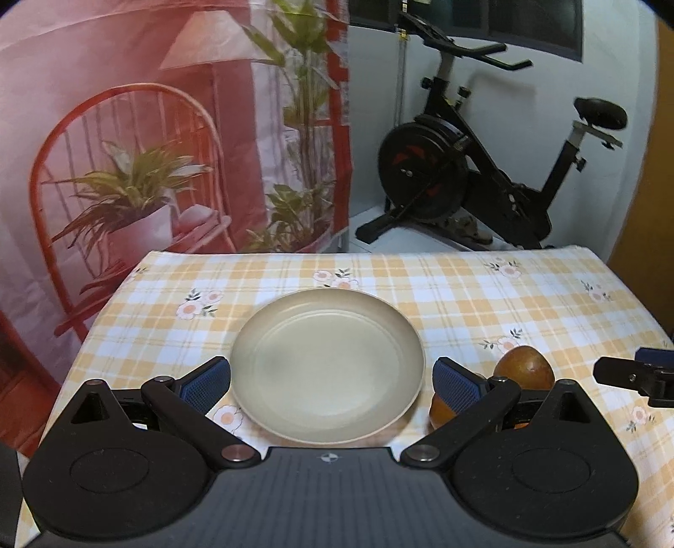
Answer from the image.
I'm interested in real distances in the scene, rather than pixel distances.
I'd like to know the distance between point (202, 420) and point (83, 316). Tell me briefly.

The distance of point (202, 420) from point (83, 316) is about 58.3 centimetres.

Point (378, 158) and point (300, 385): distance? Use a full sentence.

A straight line from point (378, 158) to point (300, 385) would be 140.2 centimetres long.

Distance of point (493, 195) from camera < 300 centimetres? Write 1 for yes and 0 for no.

1

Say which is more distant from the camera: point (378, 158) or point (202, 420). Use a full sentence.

Between point (378, 158) and point (202, 420), the one lying at greater depth is point (378, 158).

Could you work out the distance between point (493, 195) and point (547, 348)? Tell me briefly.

Straight-line distance, point (493, 195) to point (547, 348): 99.0 centimetres.

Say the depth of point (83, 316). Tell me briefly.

The image puts point (83, 316) at a depth of 45.9 centimetres.

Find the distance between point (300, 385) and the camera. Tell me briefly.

The camera is separated from point (300, 385) by 30.3 centimetres.

